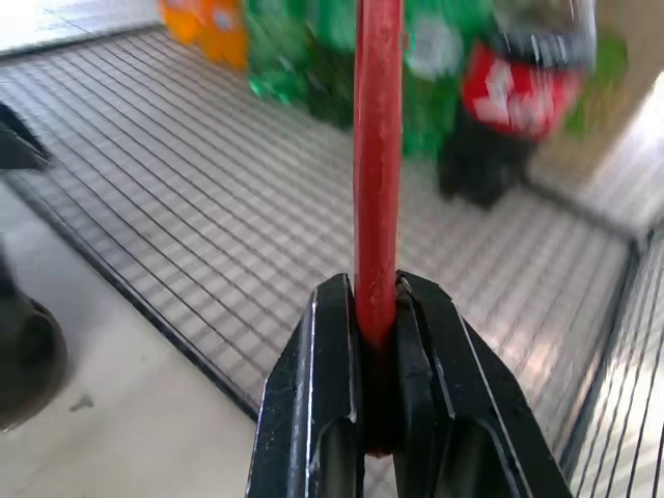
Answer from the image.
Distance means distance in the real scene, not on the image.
**Question:** Distance between the point at (221, 60) and the point at (204, 115) please
Roughly is fine.
**Answer:** 9 centimetres

**Question:** Seen from the camera, which is farther off, the point at (221, 60) or the point at (295, 16)?
**Answer:** the point at (221, 60)

**Question:** How far does the point at (494, 198) lie from the point of view of this shot? Roughly is fine.
**Answer:** 30 centimetres

**Question:** Give me the depth of the point at (288, 162). Roughly is fine.
**Answer:** 31 centimetres

**Question:** nearer the camera? the point at (433, 79) or the point at (204, 115)
**Answer:** the point at (433, 79)

